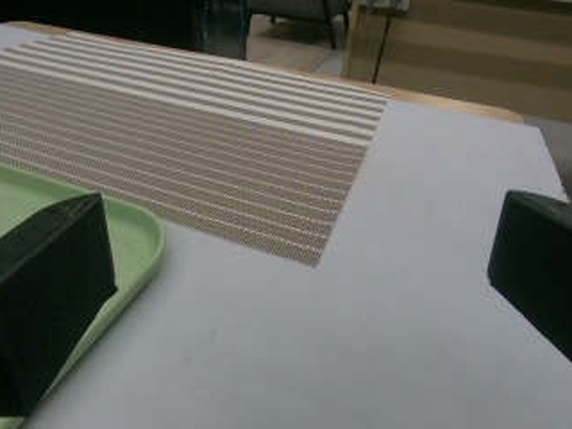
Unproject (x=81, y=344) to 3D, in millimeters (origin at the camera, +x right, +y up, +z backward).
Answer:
(-81, -51, -150)

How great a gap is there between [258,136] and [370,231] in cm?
13.8

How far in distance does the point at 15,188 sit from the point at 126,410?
0.550ft

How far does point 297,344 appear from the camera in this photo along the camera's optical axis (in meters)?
0.172

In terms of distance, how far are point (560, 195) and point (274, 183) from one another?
0.209 m

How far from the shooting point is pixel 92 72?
0.415 metres

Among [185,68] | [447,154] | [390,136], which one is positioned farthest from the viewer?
[185,68]

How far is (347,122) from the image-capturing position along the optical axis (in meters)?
0.364

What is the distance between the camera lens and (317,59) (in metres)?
2.934

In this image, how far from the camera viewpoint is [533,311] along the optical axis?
80mm

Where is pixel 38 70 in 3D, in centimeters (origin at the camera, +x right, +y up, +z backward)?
(-26.8, 15.6, -40.9)

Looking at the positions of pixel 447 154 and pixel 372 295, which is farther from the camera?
pixel 447 154

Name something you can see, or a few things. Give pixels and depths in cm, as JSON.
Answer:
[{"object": "placemat", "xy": [165, 134], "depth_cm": 31.6}]

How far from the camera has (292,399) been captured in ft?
0.497

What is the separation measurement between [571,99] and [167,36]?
1.452m

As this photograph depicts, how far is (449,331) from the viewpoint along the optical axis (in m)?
0.183

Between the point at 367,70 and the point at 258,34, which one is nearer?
the point at 367,70

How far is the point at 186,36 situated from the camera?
4.921 feet
